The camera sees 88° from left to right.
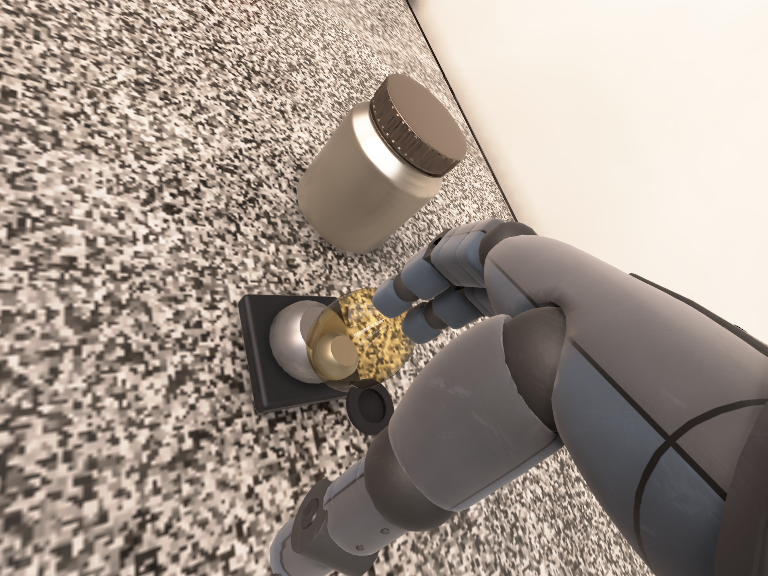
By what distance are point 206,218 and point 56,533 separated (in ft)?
0.660

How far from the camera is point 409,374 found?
0.349m

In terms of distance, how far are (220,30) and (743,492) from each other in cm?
51.9

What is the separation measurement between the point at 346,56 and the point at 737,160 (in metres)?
0.523

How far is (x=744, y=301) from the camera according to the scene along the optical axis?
18.38 inches

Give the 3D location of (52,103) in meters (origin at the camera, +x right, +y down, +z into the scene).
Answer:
(-0.221, -0.123, 0.263)

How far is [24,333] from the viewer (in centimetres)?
19.7

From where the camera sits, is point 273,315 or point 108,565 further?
point 273,315

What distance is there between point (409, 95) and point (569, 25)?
20.09 inches

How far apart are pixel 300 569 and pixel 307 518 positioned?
0.55 inches

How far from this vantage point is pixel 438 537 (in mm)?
289

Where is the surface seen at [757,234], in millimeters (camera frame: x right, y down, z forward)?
(436, -62, 461)

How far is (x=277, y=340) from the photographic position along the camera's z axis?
9.99 inches

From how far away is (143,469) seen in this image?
7.91 inches

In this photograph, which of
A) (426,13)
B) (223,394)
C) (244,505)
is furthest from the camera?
(426,13)

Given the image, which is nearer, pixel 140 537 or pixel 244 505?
pixel 140 537

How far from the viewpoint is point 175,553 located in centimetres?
19.3

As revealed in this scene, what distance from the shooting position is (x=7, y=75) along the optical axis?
25.3 centimetres

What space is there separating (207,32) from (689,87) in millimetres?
588

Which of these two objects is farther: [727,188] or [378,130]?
[727,188]

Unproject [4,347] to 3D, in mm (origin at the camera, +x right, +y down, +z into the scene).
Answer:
(-182, 29, 190)

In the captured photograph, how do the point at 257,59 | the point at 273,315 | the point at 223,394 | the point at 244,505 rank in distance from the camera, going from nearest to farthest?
the point at 244,505 < the point at 223,394 < the point at 273,315 < the point at 257,59

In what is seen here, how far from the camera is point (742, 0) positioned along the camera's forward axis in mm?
479
